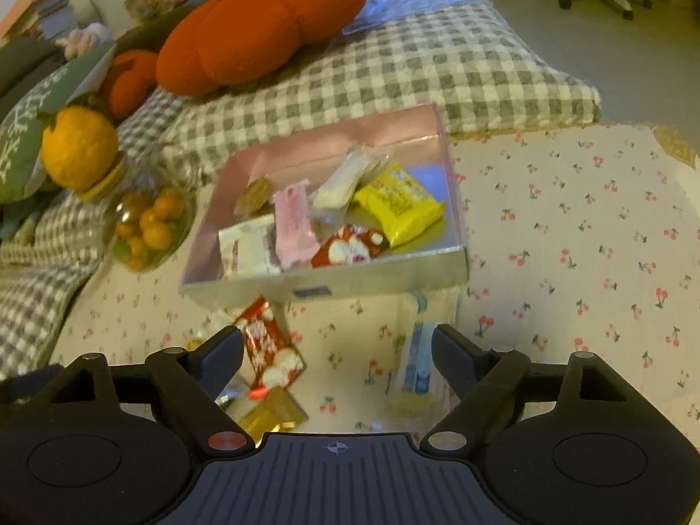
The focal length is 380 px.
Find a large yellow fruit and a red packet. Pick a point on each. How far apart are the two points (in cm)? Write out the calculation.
Large yellow fruit: at (81, 144), depth ≈ 32.8 cm
Red packet: at (277, 362), depth ≈ 28.5 cm
Offset in the image plane ≈ 30.5 cm
Depth offset = 32.8 - 28.5 = 4.3 cm
Straight-line distance = sqrt(offset in the image plane^2 + depth offset^2) = sqrt(30.5^2 + 4.3^2) = 30.8 cm
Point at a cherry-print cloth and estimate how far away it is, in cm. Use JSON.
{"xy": [603, 241], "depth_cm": 26.1}
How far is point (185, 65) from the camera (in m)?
0.436
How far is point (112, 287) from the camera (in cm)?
44.9
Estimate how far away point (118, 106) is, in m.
0.659
